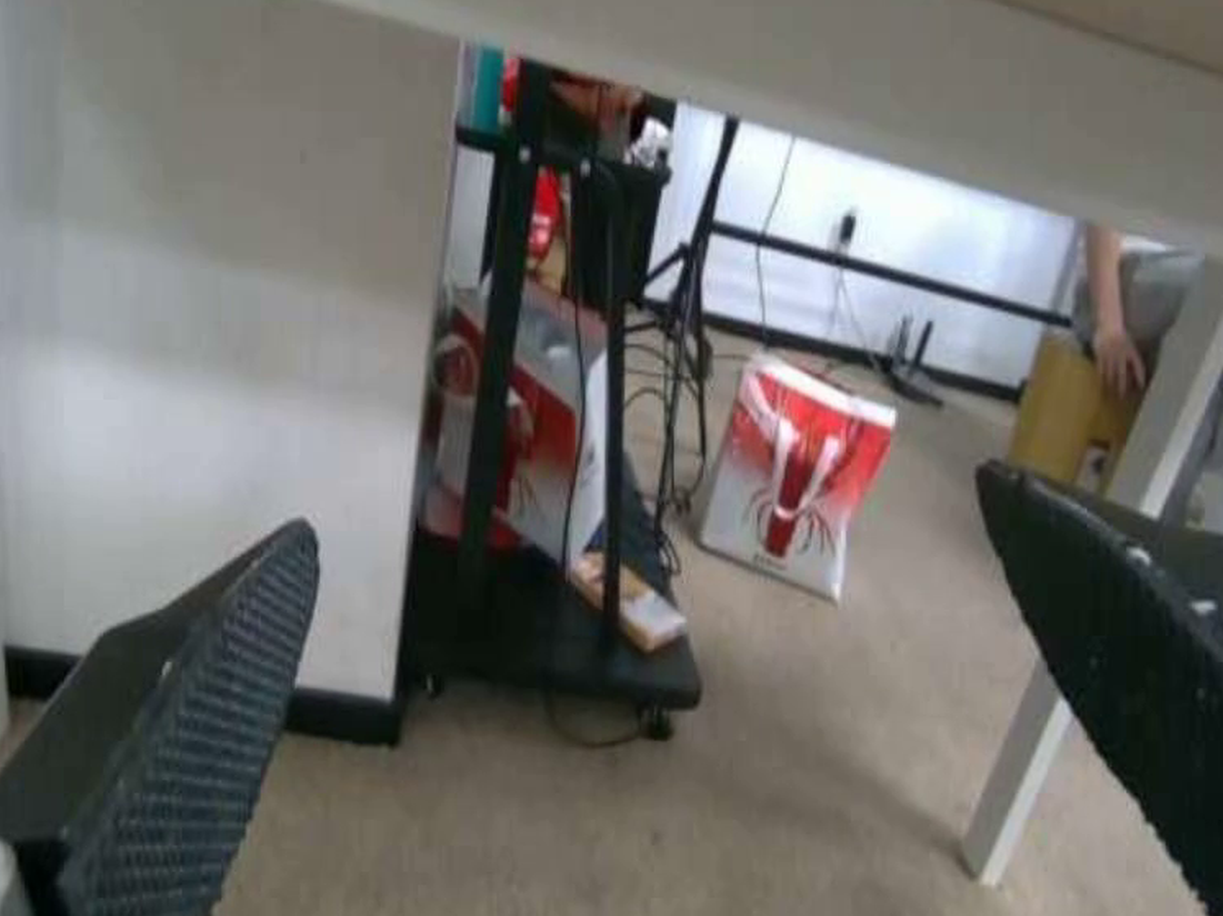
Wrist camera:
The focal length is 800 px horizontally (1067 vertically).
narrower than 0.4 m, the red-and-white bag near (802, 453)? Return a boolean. True
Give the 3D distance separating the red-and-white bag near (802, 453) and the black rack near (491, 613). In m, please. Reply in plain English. I'd say 0.67 m.
